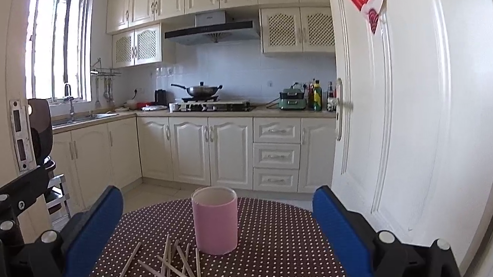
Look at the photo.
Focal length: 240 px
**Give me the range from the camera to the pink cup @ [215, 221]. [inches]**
Seen from the camera, the pink cup @ [215, 221] lies at a depth of 14.4 inches.

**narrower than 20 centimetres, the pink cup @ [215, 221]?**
Yes

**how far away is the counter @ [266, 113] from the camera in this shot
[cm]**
The camera sees the counter @ [266, 113] at a depth of 189.1 centimetres.

